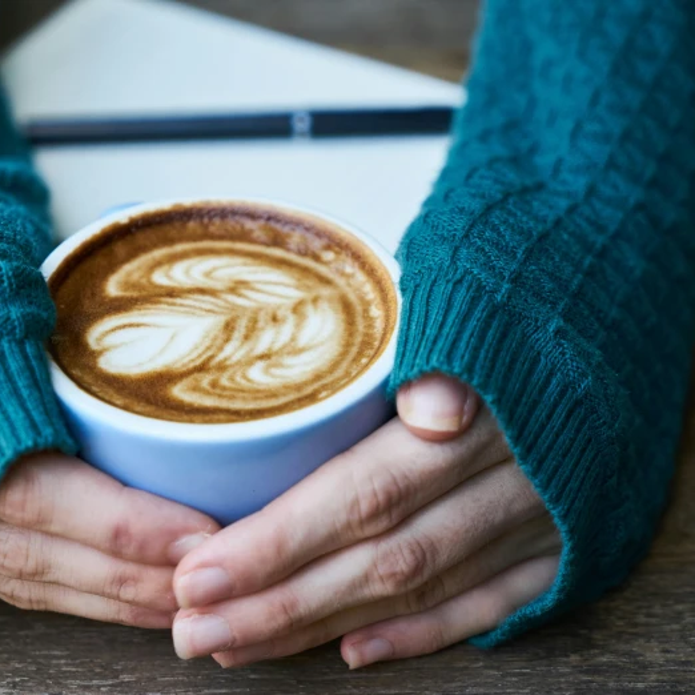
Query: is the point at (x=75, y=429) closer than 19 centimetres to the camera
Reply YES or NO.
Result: NO
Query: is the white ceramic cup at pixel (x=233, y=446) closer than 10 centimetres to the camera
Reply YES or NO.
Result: NO
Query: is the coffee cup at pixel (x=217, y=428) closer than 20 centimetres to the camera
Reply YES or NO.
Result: NO
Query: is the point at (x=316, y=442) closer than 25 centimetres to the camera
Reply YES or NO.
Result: NO
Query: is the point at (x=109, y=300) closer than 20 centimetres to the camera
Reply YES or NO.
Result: NO
